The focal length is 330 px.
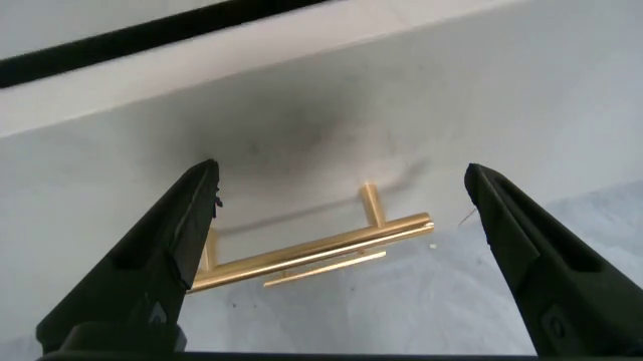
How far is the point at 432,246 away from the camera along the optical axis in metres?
0.637

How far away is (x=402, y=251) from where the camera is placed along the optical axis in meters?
0.646

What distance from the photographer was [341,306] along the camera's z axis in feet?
2.080

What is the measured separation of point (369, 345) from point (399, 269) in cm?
15.0

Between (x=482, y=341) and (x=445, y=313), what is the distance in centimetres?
7.0

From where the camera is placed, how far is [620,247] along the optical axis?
0.598 metres

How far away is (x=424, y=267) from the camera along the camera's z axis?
628 mm

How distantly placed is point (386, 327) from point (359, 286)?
8.8cm

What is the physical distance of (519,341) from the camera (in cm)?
53.8

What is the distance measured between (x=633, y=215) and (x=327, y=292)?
0.602m

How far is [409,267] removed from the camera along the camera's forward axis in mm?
634

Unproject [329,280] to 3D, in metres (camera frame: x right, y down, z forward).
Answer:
(0.018, 0.205, 0.654)

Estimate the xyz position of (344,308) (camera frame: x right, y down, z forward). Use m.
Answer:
(0.047, 0.253, 0.632)

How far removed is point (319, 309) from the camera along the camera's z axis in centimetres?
63.8

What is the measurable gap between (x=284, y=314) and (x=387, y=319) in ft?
0.653

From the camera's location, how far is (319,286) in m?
0.653

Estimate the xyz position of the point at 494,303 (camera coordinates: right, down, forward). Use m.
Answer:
(0.310, 0.223, 0.575)

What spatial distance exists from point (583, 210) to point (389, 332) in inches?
17.53
